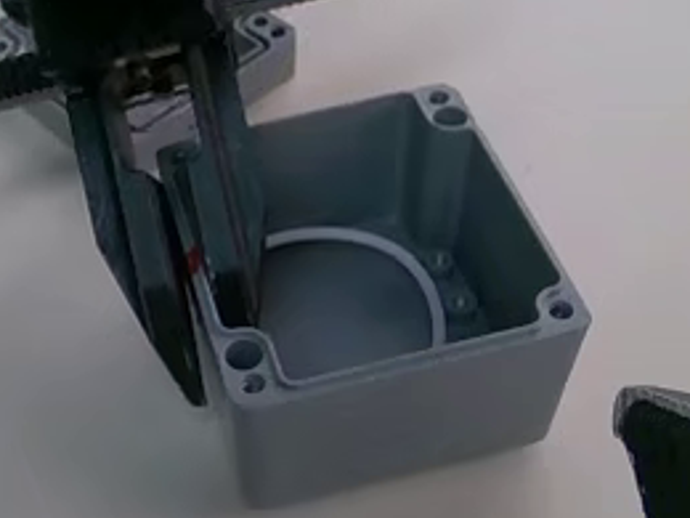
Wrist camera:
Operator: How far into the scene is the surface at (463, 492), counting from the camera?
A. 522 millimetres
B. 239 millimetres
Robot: B. 239 millimetres
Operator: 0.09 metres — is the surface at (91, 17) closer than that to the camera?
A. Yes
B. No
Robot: B. No
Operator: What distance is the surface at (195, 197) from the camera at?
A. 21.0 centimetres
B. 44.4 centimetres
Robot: A. 21.0 centimetres
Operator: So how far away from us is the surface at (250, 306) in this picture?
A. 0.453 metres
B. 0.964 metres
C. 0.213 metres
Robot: C. 0.213 metres
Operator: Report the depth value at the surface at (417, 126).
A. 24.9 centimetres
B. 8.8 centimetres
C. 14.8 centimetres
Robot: A. 24.9 centimetres
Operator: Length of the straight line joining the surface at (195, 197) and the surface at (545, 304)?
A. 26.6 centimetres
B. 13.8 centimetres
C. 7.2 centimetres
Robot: C. 7.2 centimetres
